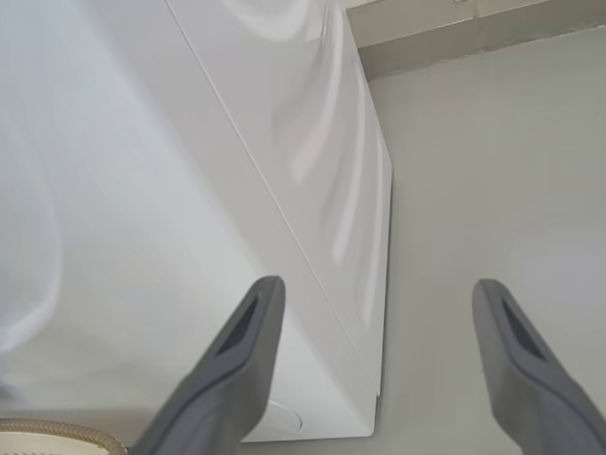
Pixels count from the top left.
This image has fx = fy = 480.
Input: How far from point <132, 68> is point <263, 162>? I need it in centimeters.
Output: 10.7
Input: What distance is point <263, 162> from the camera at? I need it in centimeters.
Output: 29.7
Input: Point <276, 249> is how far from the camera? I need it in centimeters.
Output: 29.8
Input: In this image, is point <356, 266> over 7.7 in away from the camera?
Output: yes
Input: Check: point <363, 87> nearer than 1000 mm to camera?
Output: yes
